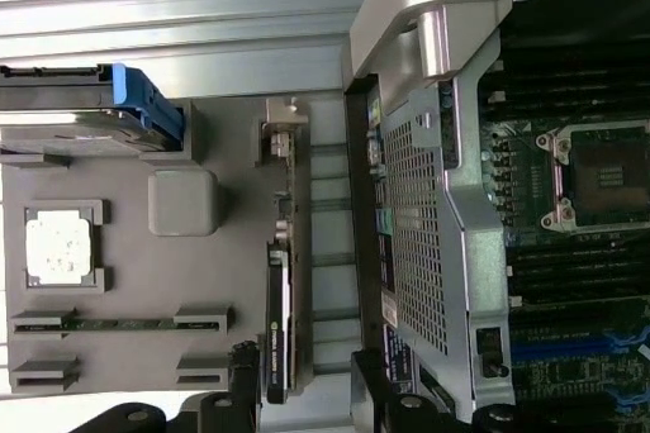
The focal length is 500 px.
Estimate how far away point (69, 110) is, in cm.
20.5
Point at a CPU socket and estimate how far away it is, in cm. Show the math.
Location: (611, 166)
Edge pixels: (605, 123), (611, 230)
Size in the image = sqrt((611 - 605)^2 + (230 - 123)^2) = 107 px
True size: about 7.4 cm
Depth = focal length * true size / size in the image = 500 * 7.4 / 107 = 34.6 cm
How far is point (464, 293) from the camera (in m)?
0.196
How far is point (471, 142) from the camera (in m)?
0.208
